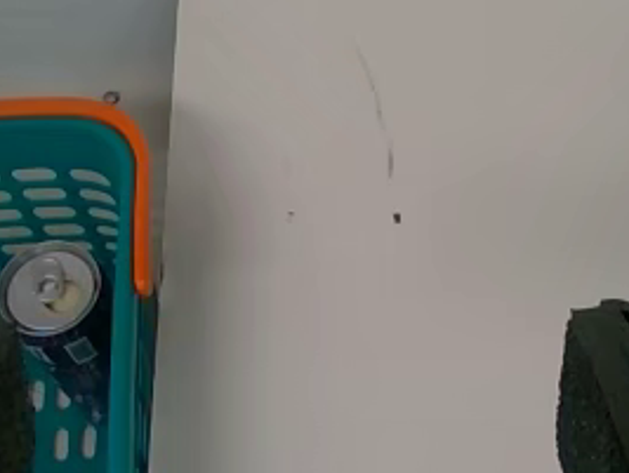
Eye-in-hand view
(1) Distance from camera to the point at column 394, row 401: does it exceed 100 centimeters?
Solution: no
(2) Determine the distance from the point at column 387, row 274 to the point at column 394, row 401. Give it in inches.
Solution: 2.8 inches
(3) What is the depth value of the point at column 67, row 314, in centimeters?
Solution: 47.6 centimeters
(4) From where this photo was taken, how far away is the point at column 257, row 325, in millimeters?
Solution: 480 millimeters
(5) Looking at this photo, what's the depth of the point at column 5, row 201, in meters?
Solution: 0.562 meters
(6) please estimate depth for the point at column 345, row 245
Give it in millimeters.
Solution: 497 millimeters
